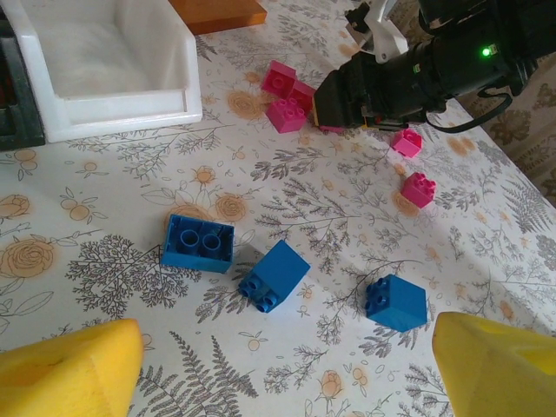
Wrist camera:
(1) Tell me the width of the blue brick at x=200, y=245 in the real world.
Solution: About 4.8 centimetres
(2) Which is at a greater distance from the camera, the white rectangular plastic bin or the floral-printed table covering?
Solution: The white rectangular plastic bin
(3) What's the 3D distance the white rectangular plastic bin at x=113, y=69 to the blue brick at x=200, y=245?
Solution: About 20.7 centimetres
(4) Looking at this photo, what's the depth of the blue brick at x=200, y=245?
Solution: About 24.6 centimetres
